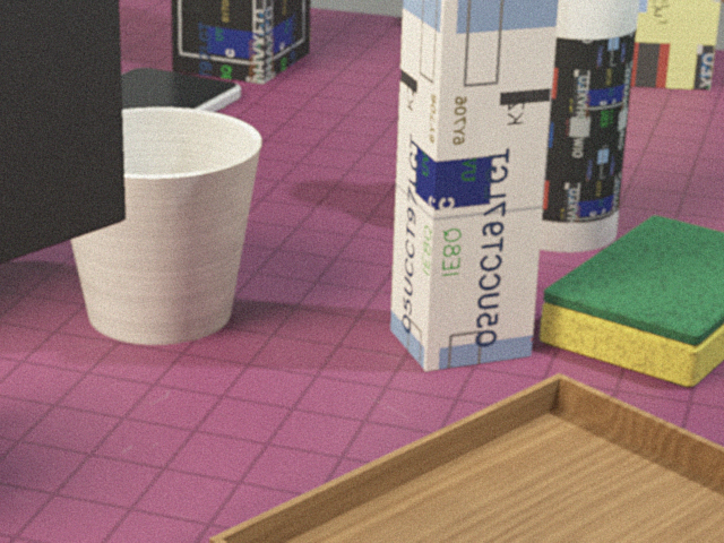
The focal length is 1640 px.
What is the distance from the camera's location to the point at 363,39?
44.20 inches

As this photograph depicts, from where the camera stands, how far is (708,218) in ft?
2.737

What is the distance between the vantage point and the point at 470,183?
0.642 meters

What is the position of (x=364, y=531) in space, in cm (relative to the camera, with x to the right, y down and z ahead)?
(0.1, 8.8, 55.5)

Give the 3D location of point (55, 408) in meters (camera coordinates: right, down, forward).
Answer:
(-0.119, 0.053, 0.633)

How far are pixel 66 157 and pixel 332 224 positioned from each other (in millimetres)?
348

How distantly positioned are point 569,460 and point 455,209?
0.361 ft

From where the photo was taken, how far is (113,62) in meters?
0.476

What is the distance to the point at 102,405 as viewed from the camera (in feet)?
2.087

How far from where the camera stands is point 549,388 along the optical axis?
2.067ft

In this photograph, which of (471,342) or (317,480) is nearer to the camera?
(317,480)

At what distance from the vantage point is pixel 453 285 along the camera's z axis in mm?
657

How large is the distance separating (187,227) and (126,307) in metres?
0.047

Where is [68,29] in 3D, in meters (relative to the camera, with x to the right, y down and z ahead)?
(-0.083, -0.068, 0.460)

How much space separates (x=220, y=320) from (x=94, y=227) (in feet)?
0.697

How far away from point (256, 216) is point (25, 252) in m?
0.352

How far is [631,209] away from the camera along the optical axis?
2.765 feet

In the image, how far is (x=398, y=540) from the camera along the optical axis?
55.0 cm

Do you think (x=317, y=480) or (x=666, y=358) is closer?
(x=317, y=480)

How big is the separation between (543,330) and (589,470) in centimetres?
10.8
